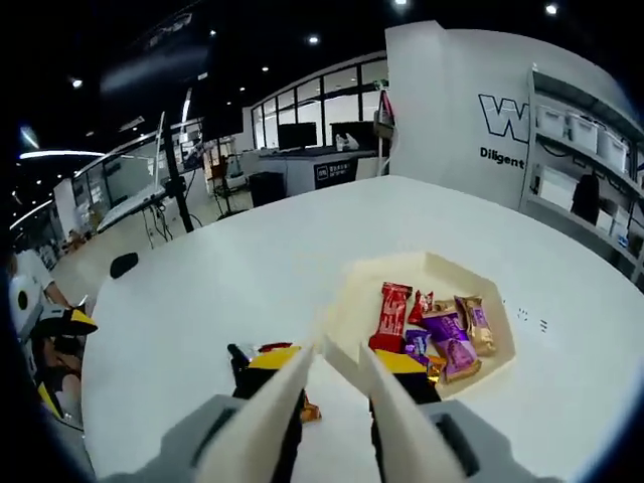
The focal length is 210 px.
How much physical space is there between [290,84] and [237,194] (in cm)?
303.8

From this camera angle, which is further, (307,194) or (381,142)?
(381,142)

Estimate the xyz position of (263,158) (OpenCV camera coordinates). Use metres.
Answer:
(-0.925, -1.252, 2.457)

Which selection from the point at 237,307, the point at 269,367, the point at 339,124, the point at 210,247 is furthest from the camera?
the point at 339,124

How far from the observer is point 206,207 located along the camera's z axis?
323.1cm

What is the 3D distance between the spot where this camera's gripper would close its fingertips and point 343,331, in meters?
0.086

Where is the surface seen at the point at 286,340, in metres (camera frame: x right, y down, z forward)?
(-0.051, 0.092, 0.208)

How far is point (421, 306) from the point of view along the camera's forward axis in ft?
0.700

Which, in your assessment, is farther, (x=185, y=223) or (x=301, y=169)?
(x=301, y=169)

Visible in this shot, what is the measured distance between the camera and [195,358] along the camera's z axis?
0.582ft

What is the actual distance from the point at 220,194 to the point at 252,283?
4.197 m

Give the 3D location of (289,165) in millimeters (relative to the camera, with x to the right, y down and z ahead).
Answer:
(-490, -974, 2145)

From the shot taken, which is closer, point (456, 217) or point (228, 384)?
point (228, 384)

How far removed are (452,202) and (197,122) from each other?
20.389ft

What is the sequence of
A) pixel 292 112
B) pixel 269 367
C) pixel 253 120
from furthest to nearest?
pixel 253 120 → pixel 292 112 → pixel 269 367

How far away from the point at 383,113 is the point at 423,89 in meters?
0.582

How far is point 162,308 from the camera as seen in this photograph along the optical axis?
9.36 inches

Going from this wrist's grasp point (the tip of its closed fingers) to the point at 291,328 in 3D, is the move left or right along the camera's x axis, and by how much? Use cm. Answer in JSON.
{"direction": "left", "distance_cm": 5.9}

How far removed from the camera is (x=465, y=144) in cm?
177.6

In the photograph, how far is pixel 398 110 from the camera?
6.414ft

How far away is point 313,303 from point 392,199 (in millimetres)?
456

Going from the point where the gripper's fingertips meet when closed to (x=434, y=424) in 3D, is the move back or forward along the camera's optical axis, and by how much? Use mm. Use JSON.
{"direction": "back", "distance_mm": 84}

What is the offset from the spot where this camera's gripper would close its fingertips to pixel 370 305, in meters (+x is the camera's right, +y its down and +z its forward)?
(0.031, 0.004, 0.110)

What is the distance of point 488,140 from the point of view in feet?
5.123

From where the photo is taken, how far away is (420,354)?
16.3cm

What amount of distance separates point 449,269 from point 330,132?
4.211 metres

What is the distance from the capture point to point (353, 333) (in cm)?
20.8
